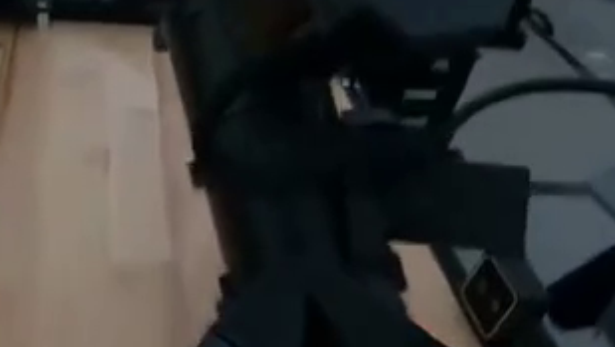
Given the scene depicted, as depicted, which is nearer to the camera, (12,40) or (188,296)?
(188,296)

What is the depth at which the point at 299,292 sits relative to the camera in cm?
8.9

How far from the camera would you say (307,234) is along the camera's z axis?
0.717 feet

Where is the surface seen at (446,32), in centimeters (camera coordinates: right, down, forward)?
(3.5, -3.6, 17.1)

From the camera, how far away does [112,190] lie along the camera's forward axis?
0.482 metres

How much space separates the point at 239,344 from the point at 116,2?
0.673 m

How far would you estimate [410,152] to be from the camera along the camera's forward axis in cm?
23.6

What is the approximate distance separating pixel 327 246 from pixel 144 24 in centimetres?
54.5

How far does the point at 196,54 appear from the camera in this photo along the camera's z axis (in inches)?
8.35

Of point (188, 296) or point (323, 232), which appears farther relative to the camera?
point (188, 296)

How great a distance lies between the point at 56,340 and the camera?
372mm

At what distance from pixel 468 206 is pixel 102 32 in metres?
0.532

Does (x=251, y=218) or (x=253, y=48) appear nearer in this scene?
(x=253, y=48)

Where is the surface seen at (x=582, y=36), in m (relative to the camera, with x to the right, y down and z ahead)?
(1.196, -0.598, 2.944)

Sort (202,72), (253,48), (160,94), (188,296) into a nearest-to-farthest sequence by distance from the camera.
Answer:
(253,48)
(202,72)
(188,296)
(160,94)

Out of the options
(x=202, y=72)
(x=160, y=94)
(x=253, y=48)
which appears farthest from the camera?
(x=160, y=94)

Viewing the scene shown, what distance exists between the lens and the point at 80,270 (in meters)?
0.416

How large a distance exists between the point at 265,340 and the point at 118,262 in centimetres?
37.9

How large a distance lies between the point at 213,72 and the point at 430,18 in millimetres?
73

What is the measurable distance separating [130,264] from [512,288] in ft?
0.820

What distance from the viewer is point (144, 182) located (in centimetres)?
49.8

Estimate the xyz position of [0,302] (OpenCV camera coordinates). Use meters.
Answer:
(-0.190, 0.080, 0.383)

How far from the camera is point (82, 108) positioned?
0.554m
